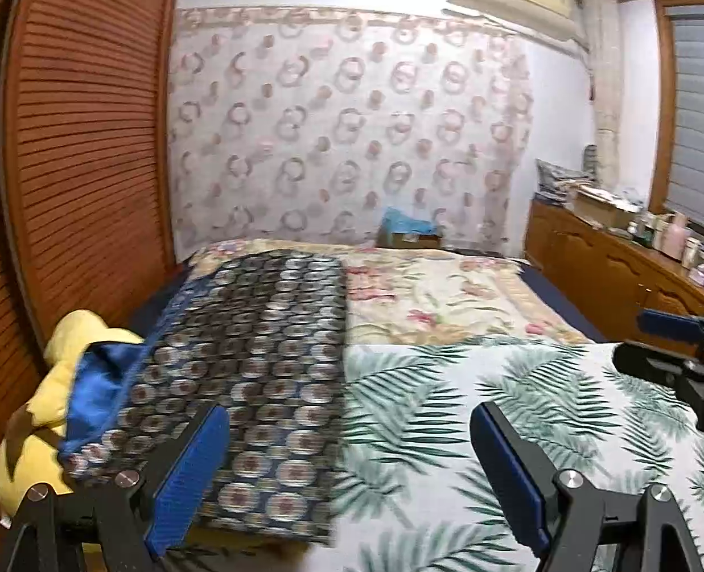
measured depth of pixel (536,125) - 197.8 centimetres
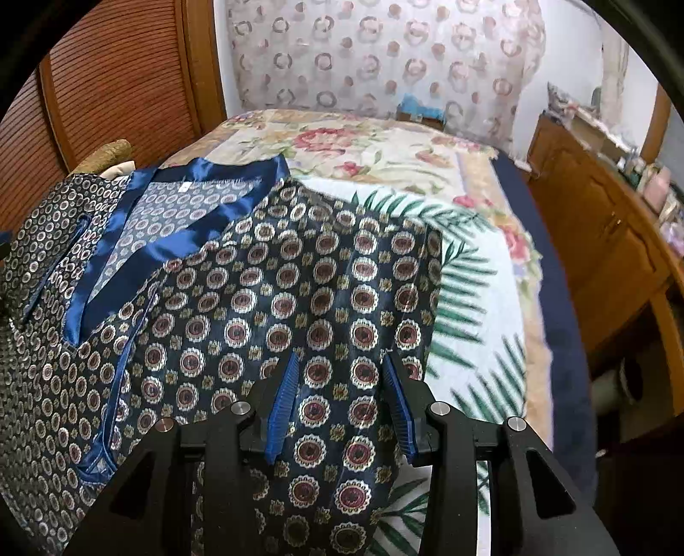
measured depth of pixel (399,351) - 12.3 centimetres
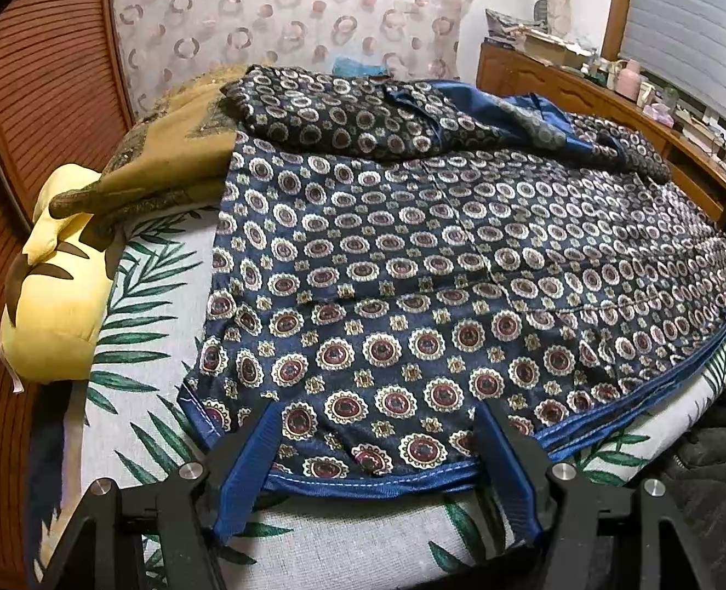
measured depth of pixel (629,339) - 14.7 centimetres
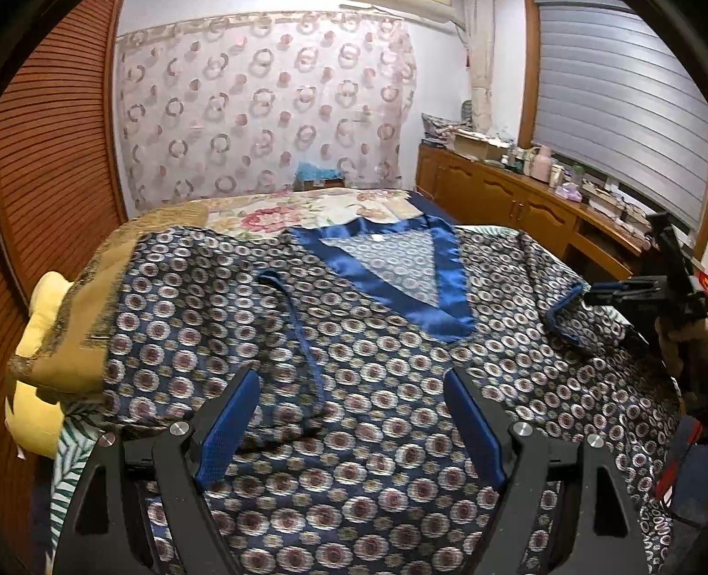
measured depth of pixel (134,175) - 149.2 centimetres
